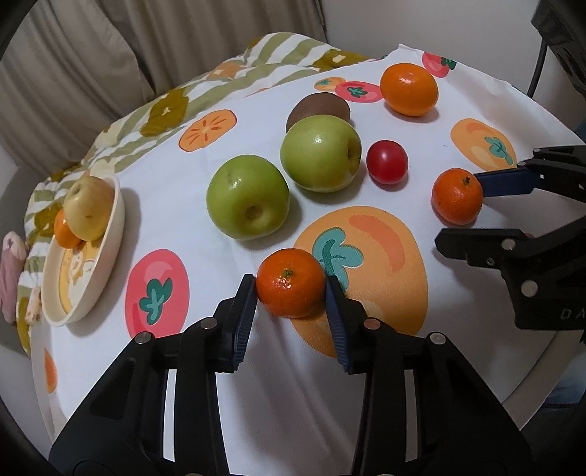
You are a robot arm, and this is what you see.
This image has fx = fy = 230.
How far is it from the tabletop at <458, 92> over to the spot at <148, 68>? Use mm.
1255 millimetres
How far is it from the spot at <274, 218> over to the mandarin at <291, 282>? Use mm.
46 millimetres
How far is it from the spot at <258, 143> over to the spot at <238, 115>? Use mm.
78 millimetres
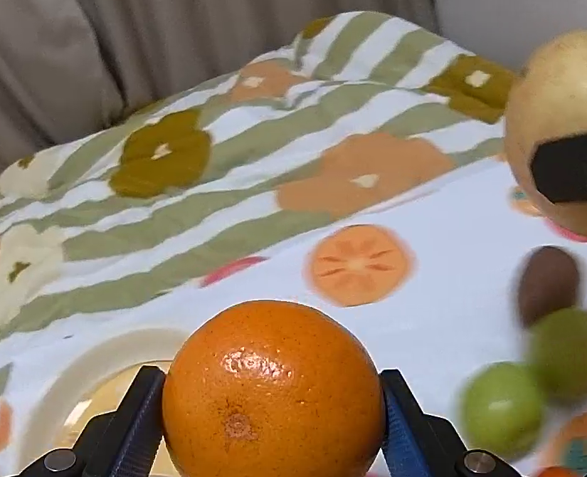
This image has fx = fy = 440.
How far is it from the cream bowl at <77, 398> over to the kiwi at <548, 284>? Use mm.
352 millimetres
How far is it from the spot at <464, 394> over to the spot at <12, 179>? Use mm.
1295 millimetres
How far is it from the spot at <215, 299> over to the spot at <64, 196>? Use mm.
757 millimetres
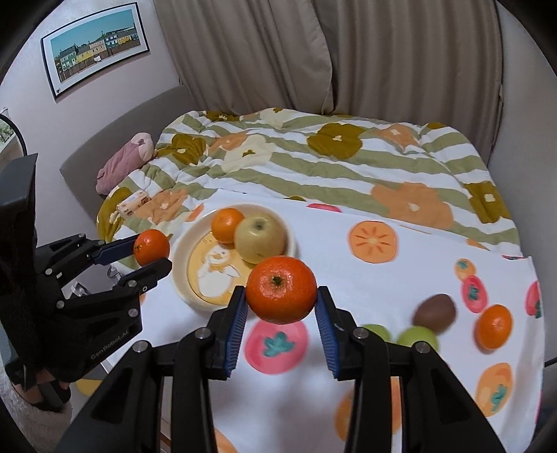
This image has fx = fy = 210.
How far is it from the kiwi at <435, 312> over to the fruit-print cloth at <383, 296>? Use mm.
77 millimetres
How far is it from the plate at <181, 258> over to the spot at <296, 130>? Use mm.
945 millimetres
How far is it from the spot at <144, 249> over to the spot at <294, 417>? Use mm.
233 millimetres
